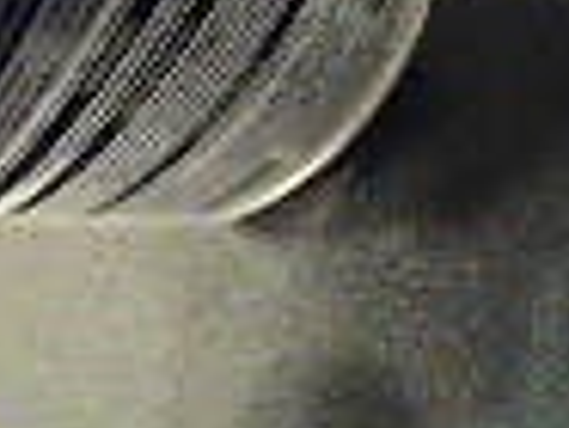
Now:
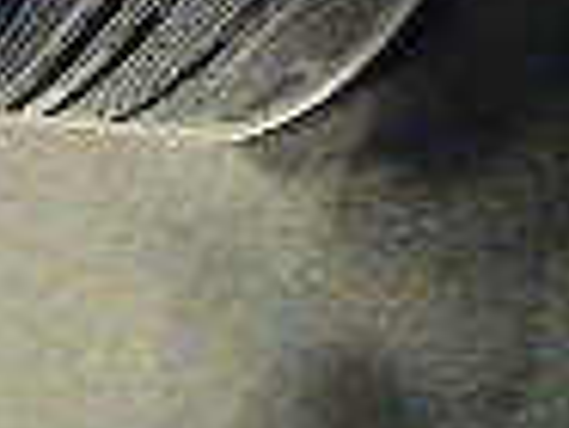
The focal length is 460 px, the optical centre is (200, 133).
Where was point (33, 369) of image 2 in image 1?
[105, 426]
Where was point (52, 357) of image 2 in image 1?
[130, 415]
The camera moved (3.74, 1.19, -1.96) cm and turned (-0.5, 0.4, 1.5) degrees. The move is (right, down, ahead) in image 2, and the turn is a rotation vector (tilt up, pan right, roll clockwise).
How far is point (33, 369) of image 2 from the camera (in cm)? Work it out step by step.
Same point in image 1: (105, 426)
Lens distortion: too large to triangulate
Depth by eye ≈ 18.0 cm
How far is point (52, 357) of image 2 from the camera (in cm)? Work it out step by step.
Same point in image 1: (130, 415)
Lens distortion: too large to triangulate
Depth by eye ≈ 17.6 cm
